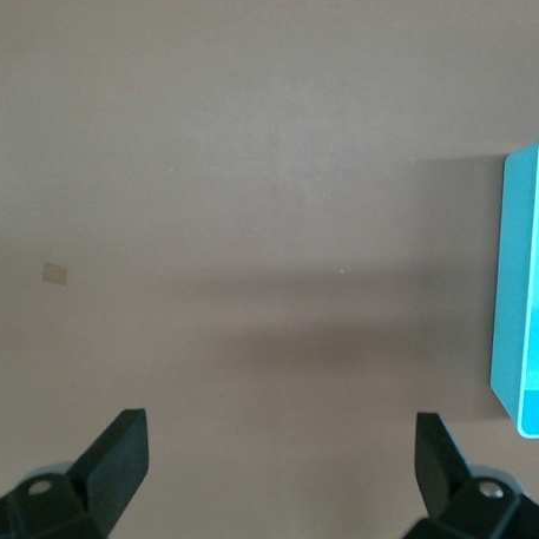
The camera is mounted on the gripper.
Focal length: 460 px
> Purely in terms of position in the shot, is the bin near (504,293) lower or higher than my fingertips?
higher
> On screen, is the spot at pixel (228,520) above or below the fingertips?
below
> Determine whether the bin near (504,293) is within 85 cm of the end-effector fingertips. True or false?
true
